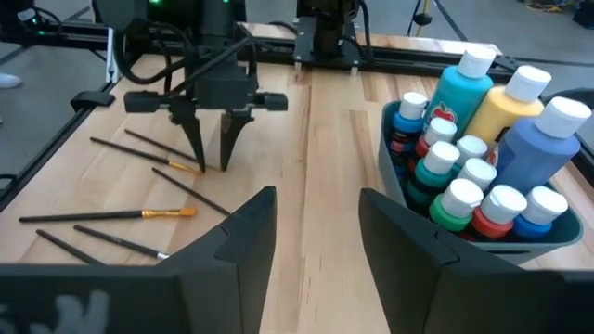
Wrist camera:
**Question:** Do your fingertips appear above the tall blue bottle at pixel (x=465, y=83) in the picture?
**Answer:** No.

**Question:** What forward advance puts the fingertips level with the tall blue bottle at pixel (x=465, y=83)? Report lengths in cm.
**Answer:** 21 centimeters forward.

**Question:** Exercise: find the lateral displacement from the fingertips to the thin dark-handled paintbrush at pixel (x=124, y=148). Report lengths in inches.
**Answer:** Roughly 9 inches left for the thin dark-handled paintbrush at pixel (x=124, y=148).

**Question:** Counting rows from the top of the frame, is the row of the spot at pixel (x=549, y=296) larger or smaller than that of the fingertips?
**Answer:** The row number is larger for the spot at pixel (x=549, y=296).

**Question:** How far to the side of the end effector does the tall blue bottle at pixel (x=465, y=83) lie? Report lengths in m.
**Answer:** It comes to 0.16 meters right.

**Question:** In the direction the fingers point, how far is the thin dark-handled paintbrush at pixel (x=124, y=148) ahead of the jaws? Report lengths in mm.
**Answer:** The thin dark-handled paintbrush at pixel (x=124, y=148) is 289 millimeters ahead.

